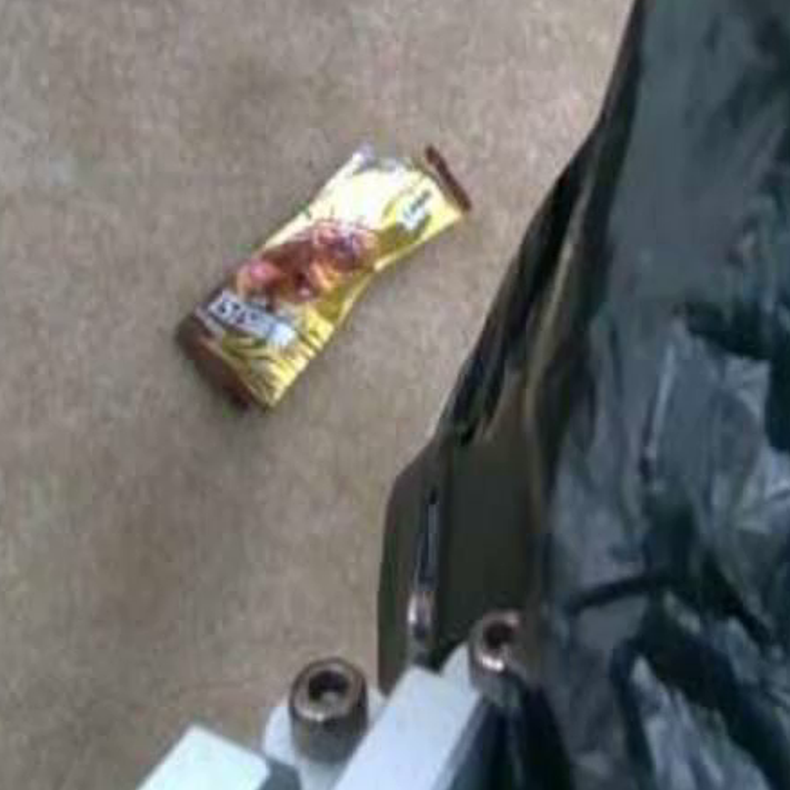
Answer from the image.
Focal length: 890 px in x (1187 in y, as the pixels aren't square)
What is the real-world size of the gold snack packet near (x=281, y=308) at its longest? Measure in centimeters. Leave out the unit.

19.4

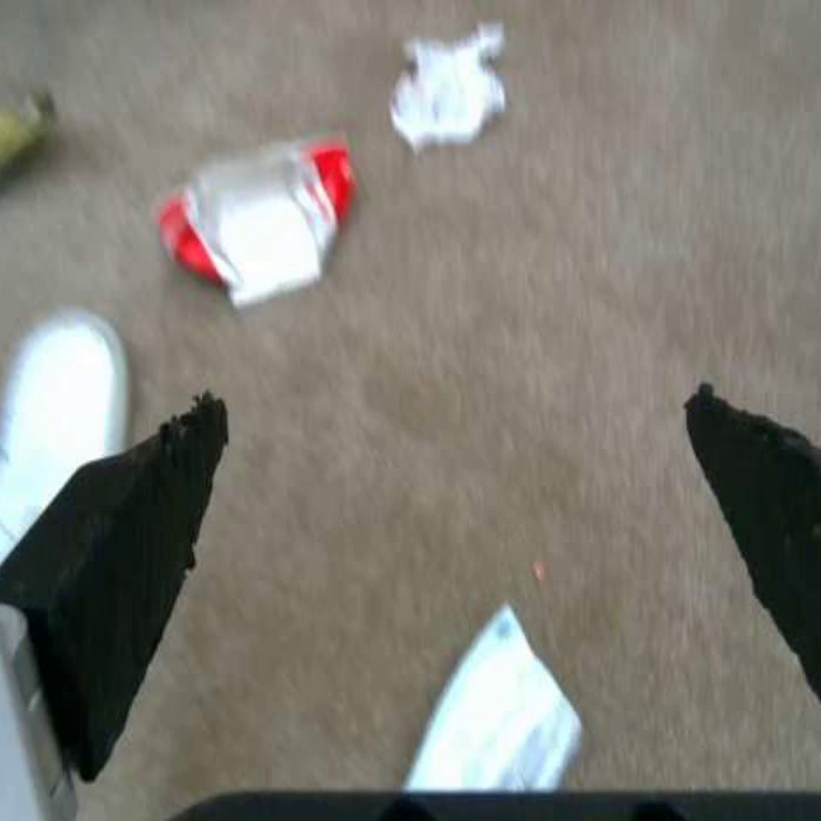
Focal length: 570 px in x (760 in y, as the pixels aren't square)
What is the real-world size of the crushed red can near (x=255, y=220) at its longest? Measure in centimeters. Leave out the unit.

13.8

